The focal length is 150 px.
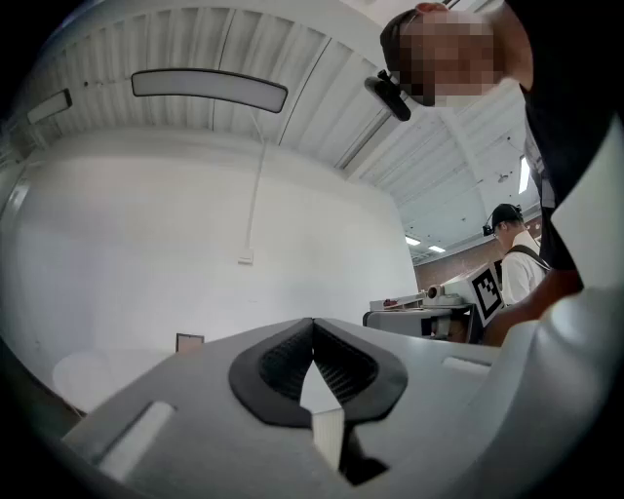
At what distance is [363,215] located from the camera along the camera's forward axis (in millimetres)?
1672

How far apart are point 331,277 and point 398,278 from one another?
1.008m

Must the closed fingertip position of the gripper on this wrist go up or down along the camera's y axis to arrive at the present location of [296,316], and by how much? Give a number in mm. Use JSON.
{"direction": "down", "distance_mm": 407}

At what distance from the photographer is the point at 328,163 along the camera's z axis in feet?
5.669

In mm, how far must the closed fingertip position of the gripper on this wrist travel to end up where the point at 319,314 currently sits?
988

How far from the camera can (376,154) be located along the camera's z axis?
53.29 inches

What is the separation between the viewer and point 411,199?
239.2 centimetres

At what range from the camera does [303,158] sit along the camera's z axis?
155.2 cm

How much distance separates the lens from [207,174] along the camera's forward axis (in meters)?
0.960

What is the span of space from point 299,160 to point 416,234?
13.324 feet

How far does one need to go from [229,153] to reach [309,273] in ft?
4.286

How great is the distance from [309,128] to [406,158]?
1.299 metres

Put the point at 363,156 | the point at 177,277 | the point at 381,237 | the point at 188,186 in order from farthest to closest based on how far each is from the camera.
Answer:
1. the point at 381,237
2. the point at 363,156
3. the point at 188,186
4. the point at 177,277

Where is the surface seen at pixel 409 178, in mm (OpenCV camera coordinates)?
(1501, -1062, 1916)

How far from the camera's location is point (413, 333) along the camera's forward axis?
0.143m

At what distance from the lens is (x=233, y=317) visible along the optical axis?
0.746m

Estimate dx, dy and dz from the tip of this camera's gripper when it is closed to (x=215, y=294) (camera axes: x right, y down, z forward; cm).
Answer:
(-57.3, 22.5, 63.6)

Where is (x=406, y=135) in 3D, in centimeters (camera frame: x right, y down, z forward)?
(106.4, -127.6, 127.3)

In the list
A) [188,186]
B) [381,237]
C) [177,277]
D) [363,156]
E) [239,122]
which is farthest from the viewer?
[381,237]

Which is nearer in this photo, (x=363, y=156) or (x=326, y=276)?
(x=326, y=276)

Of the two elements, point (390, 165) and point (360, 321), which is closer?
point (360, 321)

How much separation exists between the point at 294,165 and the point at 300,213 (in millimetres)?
624

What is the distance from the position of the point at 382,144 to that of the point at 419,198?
1.715 m

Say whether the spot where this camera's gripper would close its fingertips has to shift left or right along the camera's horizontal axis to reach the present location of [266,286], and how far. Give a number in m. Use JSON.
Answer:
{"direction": "left", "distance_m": 0.306}

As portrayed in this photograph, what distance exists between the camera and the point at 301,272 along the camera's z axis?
1.055m

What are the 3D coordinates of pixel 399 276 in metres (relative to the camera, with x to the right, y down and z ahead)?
(1.056, 0.357, 1.634)

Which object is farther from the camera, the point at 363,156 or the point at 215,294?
the point at 363,156
